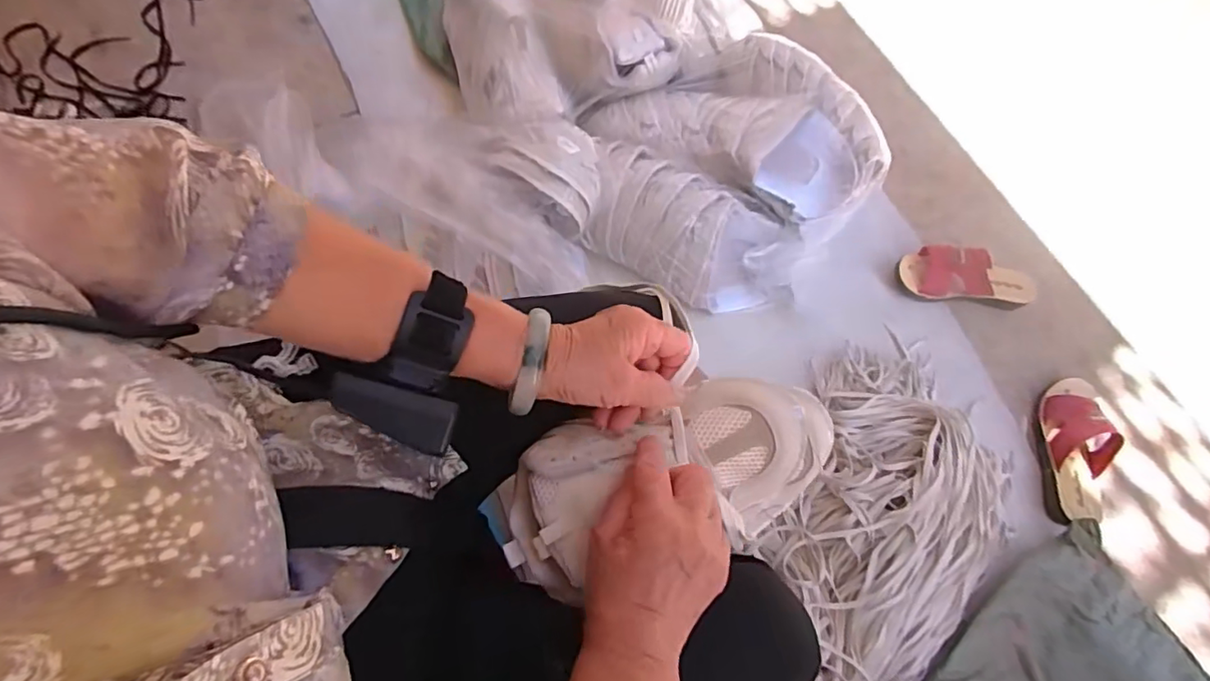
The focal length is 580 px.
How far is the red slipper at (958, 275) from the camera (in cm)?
94.5
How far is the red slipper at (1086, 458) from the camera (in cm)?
87.7
